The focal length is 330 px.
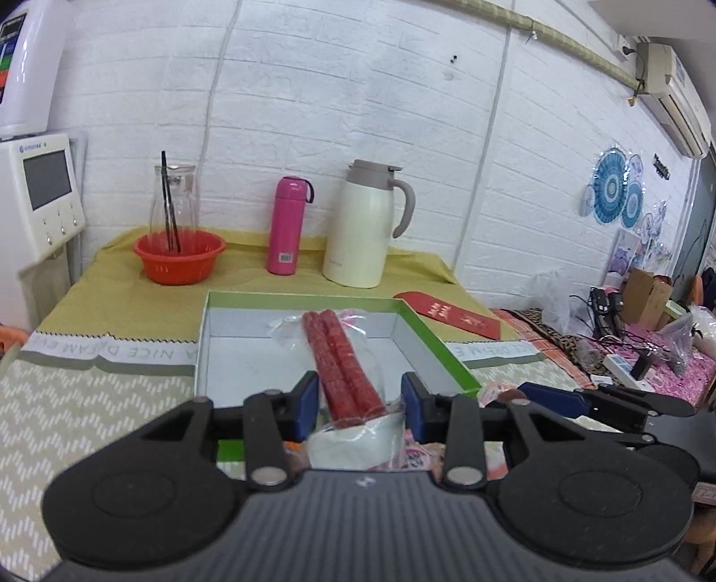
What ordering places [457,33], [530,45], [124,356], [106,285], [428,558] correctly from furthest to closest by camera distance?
[530,45] > [457,33] > [106,285] > [124,356] > [428,558]

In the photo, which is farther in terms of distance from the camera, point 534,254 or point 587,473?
point 534,254

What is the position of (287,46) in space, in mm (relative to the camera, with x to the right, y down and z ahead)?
(-171, -522, 533)

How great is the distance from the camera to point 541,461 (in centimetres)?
6.0

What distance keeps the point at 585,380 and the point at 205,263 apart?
0.865m

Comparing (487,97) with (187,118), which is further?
(487,97)

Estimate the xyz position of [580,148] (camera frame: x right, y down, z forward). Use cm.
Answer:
(71.3, -50.4, 88.0)

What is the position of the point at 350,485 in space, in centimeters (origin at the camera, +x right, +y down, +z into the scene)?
(-0.4, 3.6, 5.7)

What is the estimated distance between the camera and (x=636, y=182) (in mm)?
1055

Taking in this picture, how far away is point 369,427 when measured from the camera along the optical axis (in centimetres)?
12.9

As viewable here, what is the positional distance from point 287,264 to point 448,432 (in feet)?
2.067

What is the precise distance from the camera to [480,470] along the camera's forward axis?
6.1cm

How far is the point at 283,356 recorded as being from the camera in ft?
1.373

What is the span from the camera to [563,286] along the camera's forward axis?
3.273ft

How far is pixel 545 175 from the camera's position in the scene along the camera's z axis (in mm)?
879

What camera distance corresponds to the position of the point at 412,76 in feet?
2.113

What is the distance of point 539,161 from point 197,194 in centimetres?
92.5

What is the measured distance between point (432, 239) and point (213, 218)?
1.778 ft

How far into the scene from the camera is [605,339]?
0.925 m

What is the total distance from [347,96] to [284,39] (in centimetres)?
19.7

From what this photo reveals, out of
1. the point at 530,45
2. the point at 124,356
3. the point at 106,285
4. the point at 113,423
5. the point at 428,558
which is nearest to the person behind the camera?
the point at 428,558

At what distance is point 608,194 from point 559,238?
0.348 metres

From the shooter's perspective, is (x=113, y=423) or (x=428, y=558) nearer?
(x=428, y=558)
